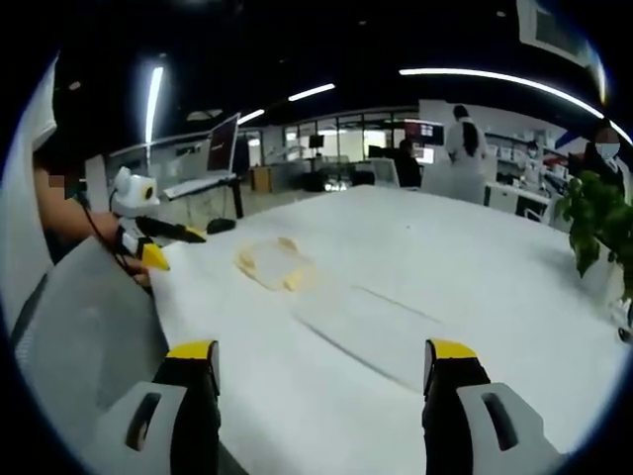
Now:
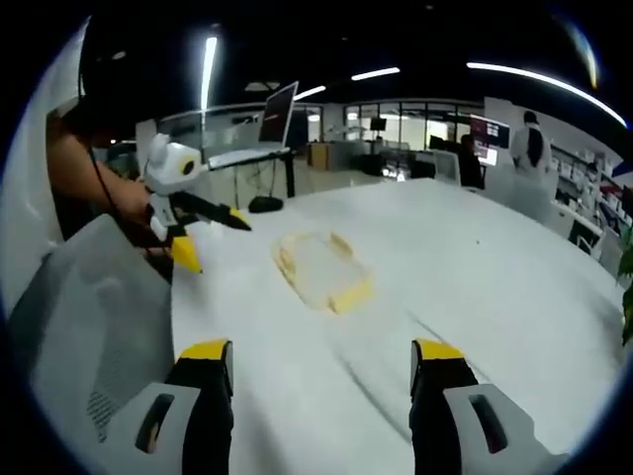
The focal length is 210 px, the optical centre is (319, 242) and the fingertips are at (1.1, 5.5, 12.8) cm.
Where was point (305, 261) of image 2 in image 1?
[261, 260]
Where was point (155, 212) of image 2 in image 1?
[126, 230]
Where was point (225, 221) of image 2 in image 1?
[183, 238]
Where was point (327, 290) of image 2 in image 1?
[283, 277]
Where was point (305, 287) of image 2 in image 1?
[263, 277]
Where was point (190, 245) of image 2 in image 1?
[158, 250]
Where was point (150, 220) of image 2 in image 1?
[122, 237]
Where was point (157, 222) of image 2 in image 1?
[128, 237]
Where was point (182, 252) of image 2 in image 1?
[152, 256]
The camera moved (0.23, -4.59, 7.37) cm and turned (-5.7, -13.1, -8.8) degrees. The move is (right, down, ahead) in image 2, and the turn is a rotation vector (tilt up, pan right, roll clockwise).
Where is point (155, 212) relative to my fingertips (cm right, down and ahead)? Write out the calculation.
Match in image 1: (126, 230)
Lens distortion: too large to triangulate
Depth by eye ~ 20.8 cm
Right of the camera ~ -21.2 cm
Down from the camera ~ -4.0 cm
From the fingertips = (right, down, depth) - fingertips = (-21.2, -4.0, 20.8) - (1.1, 5.5, 12.8) = (-22.3, -9.5, 8.0) cm
Is that point where the fingertips would close? no
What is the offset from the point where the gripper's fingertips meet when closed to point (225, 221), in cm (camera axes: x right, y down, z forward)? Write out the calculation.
Match in image 1: (183, 238)
Lens distortion: too large to triangulate
Depth by eye ~ 30.0 cm
Right of the camera ~ -14.7 cm
Down from the camera ~ -3.4 cm
From the fingertips = (right, down, depth) - fingertips = (-14.7, -3.4, 30.0) - (1.1, 5.5, 12.8) = (-15.8, -8.9, 17.2) cm
Is that point where the fingertips would close? no
